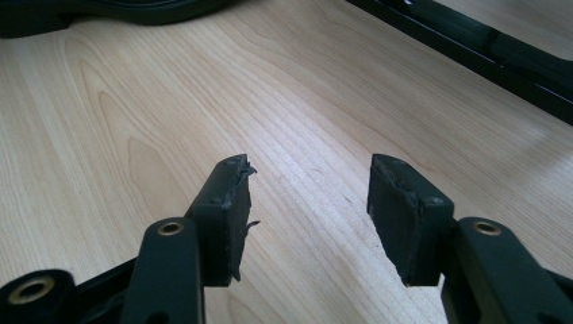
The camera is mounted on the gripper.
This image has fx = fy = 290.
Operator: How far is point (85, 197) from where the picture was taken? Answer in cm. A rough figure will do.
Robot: 19 cm
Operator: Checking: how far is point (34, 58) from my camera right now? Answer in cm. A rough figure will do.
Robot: 26 cm
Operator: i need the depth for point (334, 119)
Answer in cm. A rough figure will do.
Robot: 19 cm
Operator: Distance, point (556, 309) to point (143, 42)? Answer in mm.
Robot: 291 mm
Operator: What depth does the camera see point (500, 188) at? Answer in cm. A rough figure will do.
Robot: 16 cm
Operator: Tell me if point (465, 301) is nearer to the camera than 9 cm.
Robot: yep
